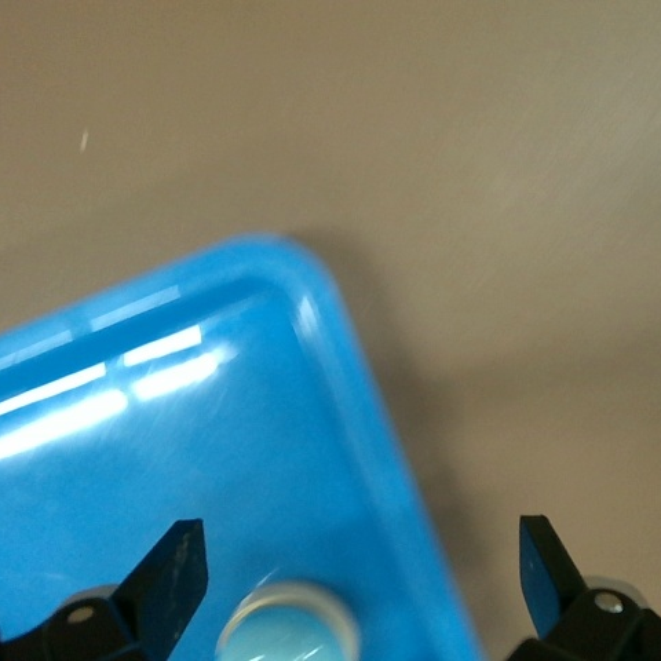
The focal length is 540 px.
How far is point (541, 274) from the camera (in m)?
0.237
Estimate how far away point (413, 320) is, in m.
0.241
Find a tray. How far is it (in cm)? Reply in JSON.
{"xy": [120, 468], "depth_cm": 25.2}
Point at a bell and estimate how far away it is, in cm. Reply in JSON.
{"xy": [287, 627], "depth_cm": 23.5}
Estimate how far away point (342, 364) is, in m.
0.213
